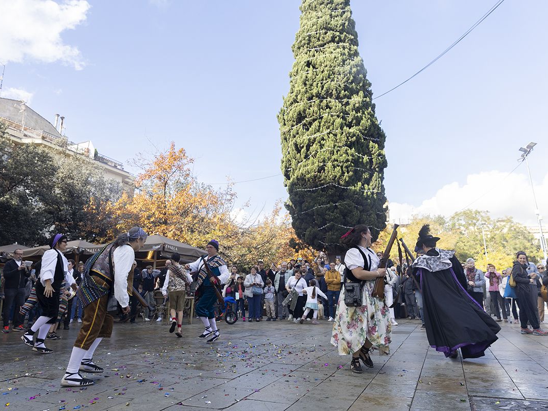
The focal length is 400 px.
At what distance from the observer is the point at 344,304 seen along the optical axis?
500 cm

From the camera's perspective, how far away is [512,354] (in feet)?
20.2

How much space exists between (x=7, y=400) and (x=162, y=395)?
1.27 meters

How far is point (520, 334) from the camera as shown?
913 cm

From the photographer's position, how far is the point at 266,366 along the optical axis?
16.5ft

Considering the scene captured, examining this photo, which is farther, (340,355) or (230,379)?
(340,355)

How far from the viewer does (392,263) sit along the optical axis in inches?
607

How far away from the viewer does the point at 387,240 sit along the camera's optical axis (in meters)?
29.4

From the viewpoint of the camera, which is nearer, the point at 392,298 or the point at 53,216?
the point at 392,298

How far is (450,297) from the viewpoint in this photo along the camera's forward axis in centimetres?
559

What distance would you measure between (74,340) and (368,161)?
17.2 meters

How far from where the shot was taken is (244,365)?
16.6 ft

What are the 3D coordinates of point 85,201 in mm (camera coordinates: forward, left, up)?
(27461, 13079, 268)

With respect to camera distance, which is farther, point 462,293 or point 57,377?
point 462,293

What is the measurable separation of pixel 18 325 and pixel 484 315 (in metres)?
10.3

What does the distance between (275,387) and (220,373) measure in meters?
0.88

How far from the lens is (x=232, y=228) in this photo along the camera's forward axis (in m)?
24.2

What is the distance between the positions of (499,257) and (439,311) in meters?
44.1

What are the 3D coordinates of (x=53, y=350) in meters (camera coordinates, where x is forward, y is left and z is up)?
(6.41, 3.58, -2.35)

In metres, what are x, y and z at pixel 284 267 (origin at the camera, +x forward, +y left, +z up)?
(14.62, -0.37, -2.27)

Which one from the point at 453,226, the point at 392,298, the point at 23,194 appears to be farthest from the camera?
the point at 453,226

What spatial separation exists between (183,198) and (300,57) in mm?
10597

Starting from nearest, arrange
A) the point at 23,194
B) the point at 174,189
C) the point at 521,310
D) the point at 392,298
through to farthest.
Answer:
1. the point at 521,310
2. the point at 392,298
3. the point at 23,194
4. the point at 174,189
